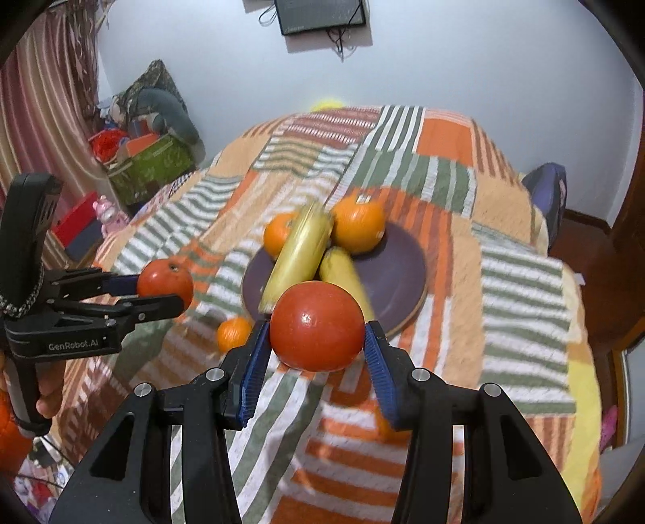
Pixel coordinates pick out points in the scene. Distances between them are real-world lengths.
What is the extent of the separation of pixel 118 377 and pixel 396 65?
4.478ft

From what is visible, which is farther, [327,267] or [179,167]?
[179,167]

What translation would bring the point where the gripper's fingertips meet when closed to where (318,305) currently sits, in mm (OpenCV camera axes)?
(0, -20, -22)

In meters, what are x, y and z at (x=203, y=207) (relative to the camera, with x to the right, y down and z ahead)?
(-0.209, -0.111, 0.425)

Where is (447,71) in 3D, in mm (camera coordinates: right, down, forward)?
(610, -904, 763)

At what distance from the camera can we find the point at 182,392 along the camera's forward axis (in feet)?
0.226

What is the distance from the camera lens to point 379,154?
406mm

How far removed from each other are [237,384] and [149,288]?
134 mm

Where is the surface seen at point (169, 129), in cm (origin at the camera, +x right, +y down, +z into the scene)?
(-90.5, -85.5, 118.0)

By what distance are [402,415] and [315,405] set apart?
0.128 metres

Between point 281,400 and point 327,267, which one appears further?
point 327,267

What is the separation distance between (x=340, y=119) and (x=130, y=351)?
0.577m

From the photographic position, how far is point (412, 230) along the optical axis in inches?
11.94

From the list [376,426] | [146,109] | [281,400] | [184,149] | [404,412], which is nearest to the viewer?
[404,412]

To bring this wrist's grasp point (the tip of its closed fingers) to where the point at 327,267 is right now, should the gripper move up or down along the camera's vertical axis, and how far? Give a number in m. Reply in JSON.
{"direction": "up", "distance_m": 0.036}

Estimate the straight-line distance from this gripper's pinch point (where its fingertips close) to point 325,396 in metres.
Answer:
0.078

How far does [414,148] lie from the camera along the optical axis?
0.399m

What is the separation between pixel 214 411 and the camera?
61 millimetres

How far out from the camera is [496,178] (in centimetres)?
33.6

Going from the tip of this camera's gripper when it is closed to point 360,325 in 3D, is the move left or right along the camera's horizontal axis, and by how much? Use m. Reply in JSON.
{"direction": "right", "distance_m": 0.019}

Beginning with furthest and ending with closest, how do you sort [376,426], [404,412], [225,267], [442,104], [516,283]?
[442,104], [225,267], [516,283], [376,426], [404,412]

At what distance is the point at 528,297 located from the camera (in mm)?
192

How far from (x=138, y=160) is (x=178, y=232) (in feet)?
3.796

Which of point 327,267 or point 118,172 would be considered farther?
point 118,172

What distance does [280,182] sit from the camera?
0.400 metres

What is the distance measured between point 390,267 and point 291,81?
48.35 inches

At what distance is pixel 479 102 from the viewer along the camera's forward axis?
2.658ft
